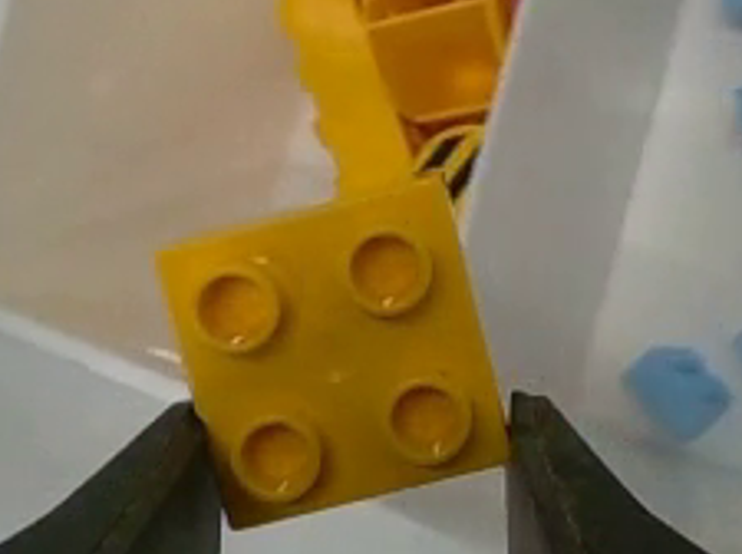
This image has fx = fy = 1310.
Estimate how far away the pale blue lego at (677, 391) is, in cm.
25.9
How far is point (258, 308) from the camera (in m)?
0.140
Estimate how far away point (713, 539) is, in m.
0.266
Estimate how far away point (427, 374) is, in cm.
13.6
